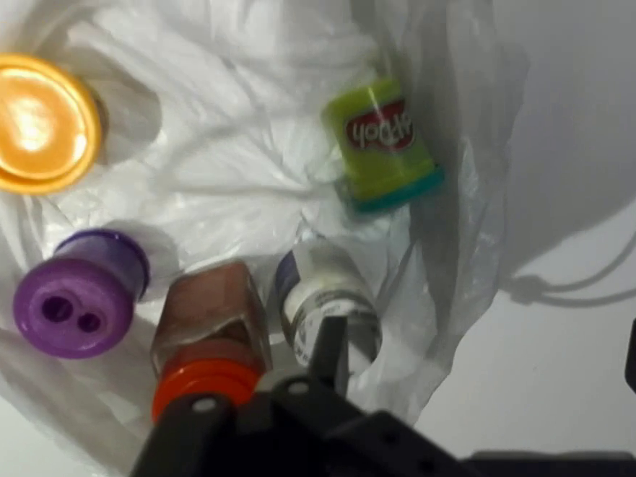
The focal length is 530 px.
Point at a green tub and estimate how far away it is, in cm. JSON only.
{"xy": [382, 143], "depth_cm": 24.8}
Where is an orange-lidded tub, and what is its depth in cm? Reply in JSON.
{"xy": [24, 124], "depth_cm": 20.0}
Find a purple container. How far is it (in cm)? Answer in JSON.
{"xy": [74, 307], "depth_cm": 22.1}
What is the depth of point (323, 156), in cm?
27.8
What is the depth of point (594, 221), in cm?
35.2
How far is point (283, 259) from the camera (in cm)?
28.9
